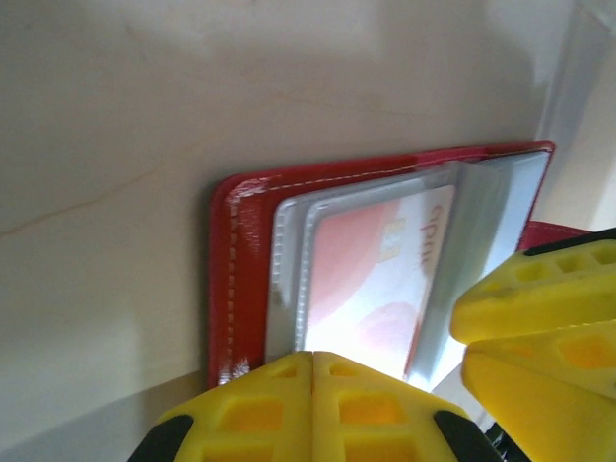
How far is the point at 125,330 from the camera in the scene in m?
0.07

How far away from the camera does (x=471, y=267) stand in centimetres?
13.7

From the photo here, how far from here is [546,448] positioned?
3.68 inches

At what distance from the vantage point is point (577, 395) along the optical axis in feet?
0.28

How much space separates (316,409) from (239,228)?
0.112ft

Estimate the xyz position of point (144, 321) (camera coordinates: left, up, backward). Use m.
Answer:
(0.030, -0.016, -0.070)

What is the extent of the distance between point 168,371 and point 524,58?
142 millimetres

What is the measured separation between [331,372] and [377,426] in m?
0.02

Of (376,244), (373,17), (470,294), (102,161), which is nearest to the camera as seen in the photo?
(102,161)

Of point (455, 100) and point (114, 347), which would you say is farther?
point (455, 100)

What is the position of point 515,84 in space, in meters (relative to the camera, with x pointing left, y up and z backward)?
(-0.071, 0.050, -0.131)

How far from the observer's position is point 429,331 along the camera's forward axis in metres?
0.14

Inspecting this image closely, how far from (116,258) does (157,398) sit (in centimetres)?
3.4

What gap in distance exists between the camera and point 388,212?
3.88 inches

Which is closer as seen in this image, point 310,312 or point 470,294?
point 310,312

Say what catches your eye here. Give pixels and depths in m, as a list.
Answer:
- card holder (237, 258): 0.072 m

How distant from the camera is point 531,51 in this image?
0.425 ft

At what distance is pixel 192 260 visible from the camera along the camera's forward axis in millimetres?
72
